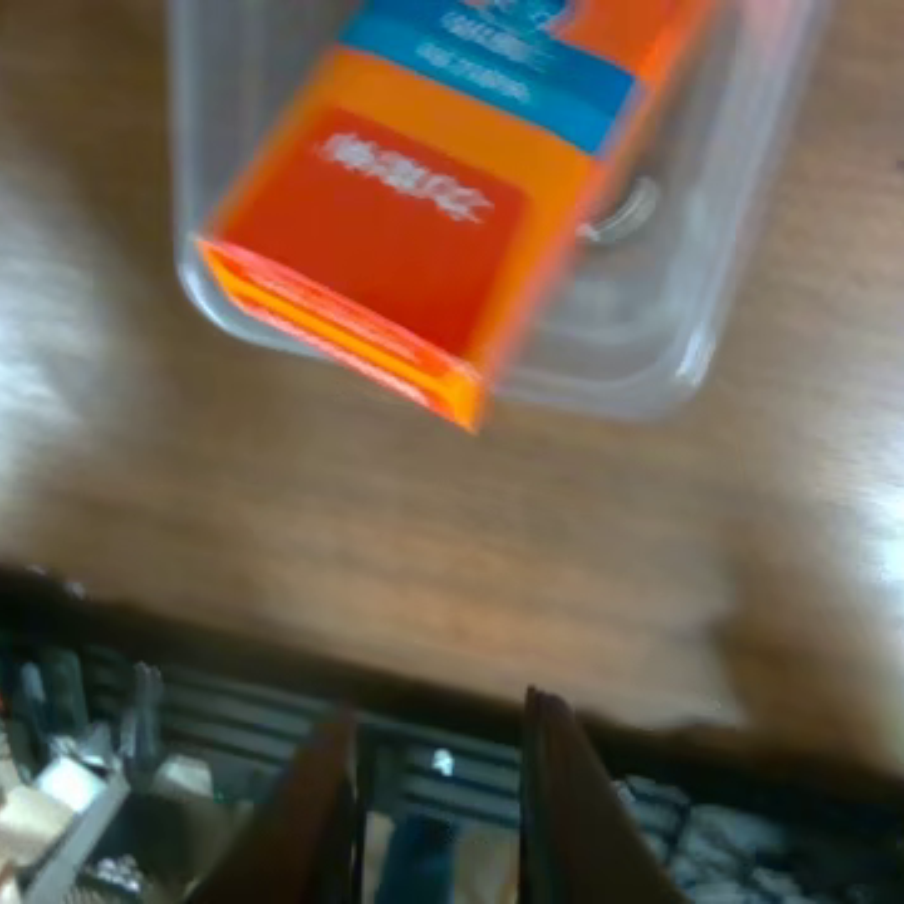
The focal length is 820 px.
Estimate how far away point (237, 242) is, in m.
0.170
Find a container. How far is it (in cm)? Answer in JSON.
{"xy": [611, 362], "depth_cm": 27.0}
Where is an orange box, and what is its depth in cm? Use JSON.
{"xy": [390, 239], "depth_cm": 16.5}
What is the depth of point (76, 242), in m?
0.330
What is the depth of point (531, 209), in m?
0.166
